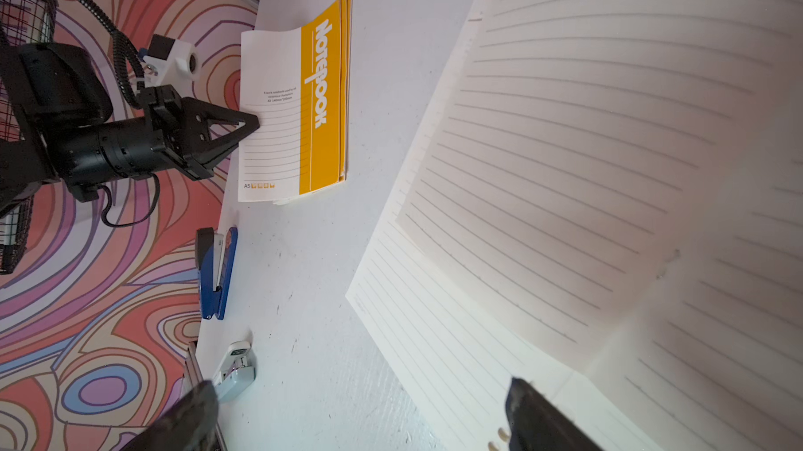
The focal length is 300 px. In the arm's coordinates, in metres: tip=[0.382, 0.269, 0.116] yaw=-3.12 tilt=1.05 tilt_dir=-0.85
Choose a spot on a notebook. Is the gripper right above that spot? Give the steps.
Notebook: pixel (293, 158)
Where the gripper would land: (503, 366)
Gap right in the image ≈ -0.224 m
Gap up in the image ≈ 0.192 m
Image right, in the arm's axes = (cos(yaw), sin(yaw)) = (cos(-3.12), sin(-3.12)) = (-1.000, -0.022)
Image up, in the arm's axes = (-sin(yaw), cos(yaw)) = (0.022, -1.000)
Move = gap right · image right + gap up · image up = -0.224 · (-1.000, -0.022) + 0.192 · (0.022, -1.000) = (0.228, -0.187) m
Target = tip + move = (0.382, 0.269) + (0.228, -0.187) = (0.610, 0.082) m
Distance to move = √(0.228² + (-0.187)²) = 0.295 m
Lined up (within 0.02 m)? 0.295 ≥ 0.02, so no
